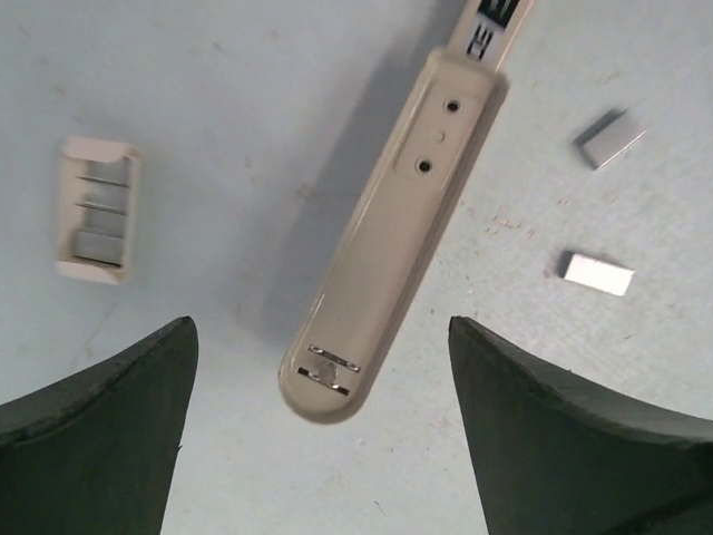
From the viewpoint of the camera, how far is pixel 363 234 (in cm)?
19.1

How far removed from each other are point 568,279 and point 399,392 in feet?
0.301

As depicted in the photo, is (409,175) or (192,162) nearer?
(409,175)

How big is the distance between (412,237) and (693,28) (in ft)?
0.466

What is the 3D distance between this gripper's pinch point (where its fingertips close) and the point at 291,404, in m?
0.064

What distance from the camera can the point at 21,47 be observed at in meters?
0.214

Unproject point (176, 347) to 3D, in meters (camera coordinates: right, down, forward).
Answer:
(-0.048, 0.021, 0.124)

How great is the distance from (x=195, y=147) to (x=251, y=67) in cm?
4.4

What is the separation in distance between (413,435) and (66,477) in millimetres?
184

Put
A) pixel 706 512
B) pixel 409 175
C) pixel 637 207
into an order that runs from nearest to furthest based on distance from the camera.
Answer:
pixel 706 512 → pixel 409 175 → pixel 637 207

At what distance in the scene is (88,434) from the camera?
0.255ft

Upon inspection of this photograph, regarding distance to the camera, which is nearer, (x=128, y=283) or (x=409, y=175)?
(x=409, y=175)

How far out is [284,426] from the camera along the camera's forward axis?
23.6cm

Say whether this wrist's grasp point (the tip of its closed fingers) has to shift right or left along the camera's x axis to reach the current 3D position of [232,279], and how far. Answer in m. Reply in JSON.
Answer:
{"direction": "left", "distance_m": 0.049}

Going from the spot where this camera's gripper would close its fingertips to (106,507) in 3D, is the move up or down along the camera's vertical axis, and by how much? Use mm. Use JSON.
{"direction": "down", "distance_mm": 26}

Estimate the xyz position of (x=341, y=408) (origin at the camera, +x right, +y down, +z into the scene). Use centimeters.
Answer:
(-0.7, 5.9, 20.0)

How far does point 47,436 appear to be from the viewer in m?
0.066

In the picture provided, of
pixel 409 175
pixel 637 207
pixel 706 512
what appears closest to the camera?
pixel 706 512

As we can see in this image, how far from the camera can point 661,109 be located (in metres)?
0.205

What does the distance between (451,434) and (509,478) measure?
0.135 meters

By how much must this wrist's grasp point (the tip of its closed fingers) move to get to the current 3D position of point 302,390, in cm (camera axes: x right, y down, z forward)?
(-1.2, 3.4, 5.2)

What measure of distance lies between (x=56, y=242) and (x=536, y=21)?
242mm

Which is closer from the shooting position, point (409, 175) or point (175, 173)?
point (409, 175)

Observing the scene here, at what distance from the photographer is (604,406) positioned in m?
0.081

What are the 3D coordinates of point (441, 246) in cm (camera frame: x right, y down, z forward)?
(3.8, -0.9, 21.8)

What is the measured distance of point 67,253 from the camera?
22.1 cm

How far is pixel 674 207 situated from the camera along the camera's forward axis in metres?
0.211
